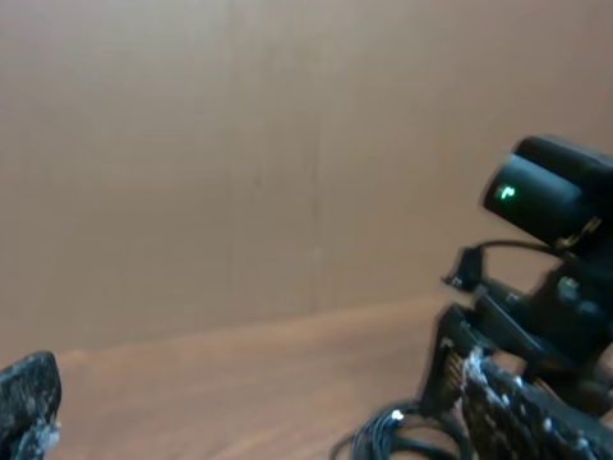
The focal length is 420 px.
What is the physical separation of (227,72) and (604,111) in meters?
0.75

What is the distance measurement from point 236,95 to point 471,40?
41.3 centimetres

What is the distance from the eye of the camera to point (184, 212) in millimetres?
602

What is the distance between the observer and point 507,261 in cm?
86.9

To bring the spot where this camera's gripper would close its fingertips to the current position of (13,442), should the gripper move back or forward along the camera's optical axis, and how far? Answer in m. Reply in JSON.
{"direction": "back", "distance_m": 0.019}

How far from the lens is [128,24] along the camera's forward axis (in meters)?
0.52

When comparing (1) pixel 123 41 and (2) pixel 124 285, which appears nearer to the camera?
(1) pixel 123 41

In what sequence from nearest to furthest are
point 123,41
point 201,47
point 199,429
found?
point 199,429, point 123,41, point 201,47

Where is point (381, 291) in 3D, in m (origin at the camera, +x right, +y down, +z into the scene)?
(0.133, 0.112, 0.767)

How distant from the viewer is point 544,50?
2.545 feet

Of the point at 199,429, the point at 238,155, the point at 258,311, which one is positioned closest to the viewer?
the point at 199,429

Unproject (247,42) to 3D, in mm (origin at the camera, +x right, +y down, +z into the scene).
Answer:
(-85, -265, 581)

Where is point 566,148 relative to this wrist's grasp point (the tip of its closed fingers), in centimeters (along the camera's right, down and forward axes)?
(19.3, -9.1, 21.5)

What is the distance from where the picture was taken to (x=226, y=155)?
0.61 meters

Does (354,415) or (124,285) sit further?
(124,285)

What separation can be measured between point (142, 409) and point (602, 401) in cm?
42.7

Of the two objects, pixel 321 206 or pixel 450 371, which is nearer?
pixel 450 371

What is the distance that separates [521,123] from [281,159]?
46.8 centimetres

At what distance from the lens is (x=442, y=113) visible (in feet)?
2.39

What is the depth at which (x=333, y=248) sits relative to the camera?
0.71m

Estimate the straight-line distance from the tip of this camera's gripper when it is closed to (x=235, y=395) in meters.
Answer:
0.43

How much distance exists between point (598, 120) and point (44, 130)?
98.4 cm

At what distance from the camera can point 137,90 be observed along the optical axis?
1.774ft

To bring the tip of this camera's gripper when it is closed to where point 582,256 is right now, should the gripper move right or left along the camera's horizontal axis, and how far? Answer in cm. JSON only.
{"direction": "right", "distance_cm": 19.9}

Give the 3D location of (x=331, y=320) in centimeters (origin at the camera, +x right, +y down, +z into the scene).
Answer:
(3.9, 14.8, 68.8)

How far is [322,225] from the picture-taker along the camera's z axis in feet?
2.28

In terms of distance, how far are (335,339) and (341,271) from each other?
13.7cm
